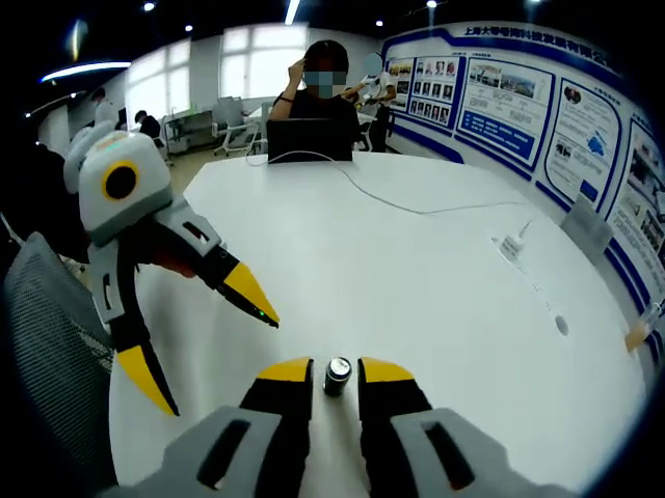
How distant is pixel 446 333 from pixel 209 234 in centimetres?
23.3

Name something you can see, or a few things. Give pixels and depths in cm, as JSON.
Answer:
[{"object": "laptop", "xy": [309, 136], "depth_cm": 48.2}]

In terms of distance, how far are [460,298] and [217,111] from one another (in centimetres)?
432.6

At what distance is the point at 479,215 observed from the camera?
16.01 inches

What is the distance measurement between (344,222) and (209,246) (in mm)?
221

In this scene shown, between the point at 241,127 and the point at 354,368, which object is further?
the point at 241,127

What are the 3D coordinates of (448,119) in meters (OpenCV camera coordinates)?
(1.452, -1.771, 2.160)

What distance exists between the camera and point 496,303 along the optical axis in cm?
22.6

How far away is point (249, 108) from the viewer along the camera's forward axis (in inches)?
131.77

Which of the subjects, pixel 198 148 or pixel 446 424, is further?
pixel 198 148

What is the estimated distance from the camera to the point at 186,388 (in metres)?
0.128

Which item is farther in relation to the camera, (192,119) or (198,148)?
(198,148)

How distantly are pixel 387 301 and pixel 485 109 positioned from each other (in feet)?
8.603

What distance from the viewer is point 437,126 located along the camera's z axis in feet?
7.812

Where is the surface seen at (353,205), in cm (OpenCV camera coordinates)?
(3.0, -8.6, 36.8)

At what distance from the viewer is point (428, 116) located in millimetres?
2500

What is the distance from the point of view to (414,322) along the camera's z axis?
0.671ft

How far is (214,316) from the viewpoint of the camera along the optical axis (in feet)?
0.614
